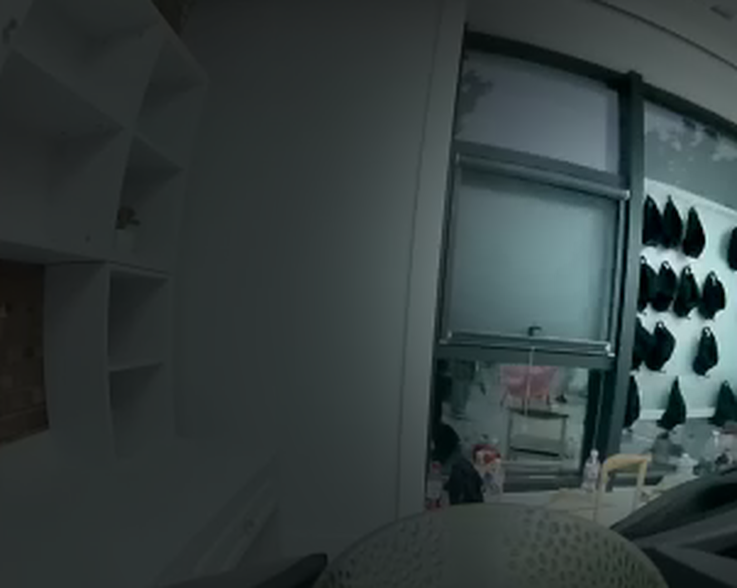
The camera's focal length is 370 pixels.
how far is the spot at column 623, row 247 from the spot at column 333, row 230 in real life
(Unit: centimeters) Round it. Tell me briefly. Around 129 cm, point to point.
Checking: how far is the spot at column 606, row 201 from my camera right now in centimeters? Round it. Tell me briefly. I'd say 155 cm.
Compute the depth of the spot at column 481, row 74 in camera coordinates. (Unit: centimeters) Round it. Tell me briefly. About 168 cm from the camera.
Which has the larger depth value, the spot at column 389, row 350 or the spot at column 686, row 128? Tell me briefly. The spot at column 686, row 128, I'd say.
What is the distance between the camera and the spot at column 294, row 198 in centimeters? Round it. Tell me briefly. Approximately 132 cm.
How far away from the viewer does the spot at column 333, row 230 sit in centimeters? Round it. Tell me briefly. Looks like 130 cm.
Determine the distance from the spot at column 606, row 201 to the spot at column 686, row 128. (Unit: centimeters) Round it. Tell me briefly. About 82 cm.
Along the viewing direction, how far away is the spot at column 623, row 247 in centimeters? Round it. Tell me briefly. The spot at column 623, row 247 sits about 147 cm away.
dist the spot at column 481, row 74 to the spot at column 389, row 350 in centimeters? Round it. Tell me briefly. Around 142 cm.
